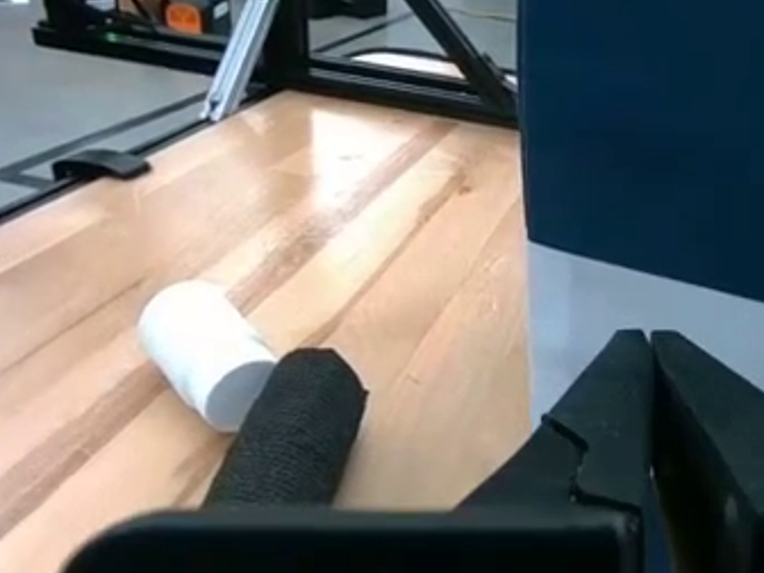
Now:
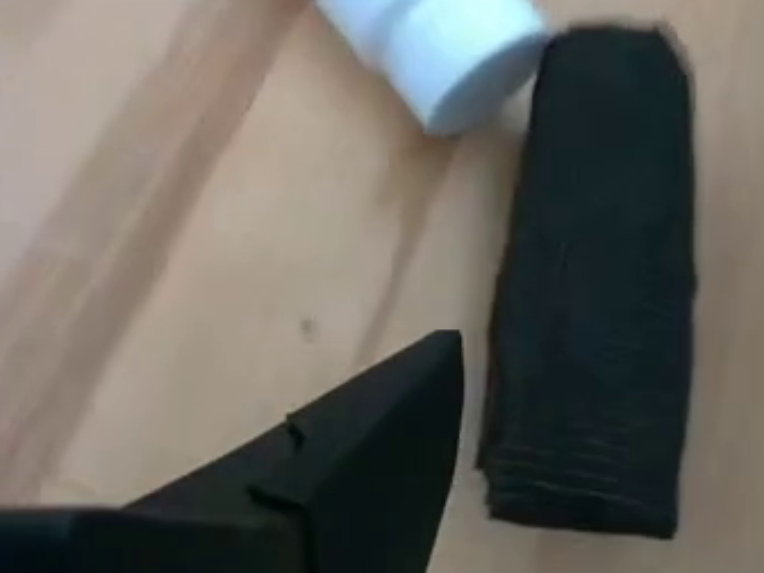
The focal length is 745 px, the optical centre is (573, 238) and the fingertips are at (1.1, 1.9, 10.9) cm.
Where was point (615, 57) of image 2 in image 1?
[302, 361]
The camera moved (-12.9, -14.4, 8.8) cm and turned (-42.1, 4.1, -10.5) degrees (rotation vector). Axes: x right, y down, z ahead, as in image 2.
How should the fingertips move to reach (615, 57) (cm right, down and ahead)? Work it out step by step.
Same point in image 1: (302, 361)
Lens distortion: small
Corrected for the turn = (302, 361) rotated by (42.1, -4.1, 10.5) degrees = (212, -322)
Disparity in x = 212 - 615 = -403 px
Pixels from centre = 212 - 573 = -361 px
Depth = (focal length · move right - pixels from centre · move ahead) / disparity = (745 · (-12.9) - (-361) · 8.8) / (-403) = (-9610.5 - (-3176.8)) / (-403) = -6433.7 / (-403) = 16.0 cm
Right of the camera = (x - centre x) · depth / focal length = (615 - 573) · 16.0 / 745 = 0.9 cm
Down from the camera = (y - centre y) · depth / focal length = (57 - 238) · 16.0 / 745 = -3.9 cm
From the fingertips = (right, down, depth) - fingertips = (0.9, -3.9, 16.0) - (1.1, 1.9, 10.9) = (-0.2, -5.8, 5.1) cm
Would the fingertips close on that exact spot? no
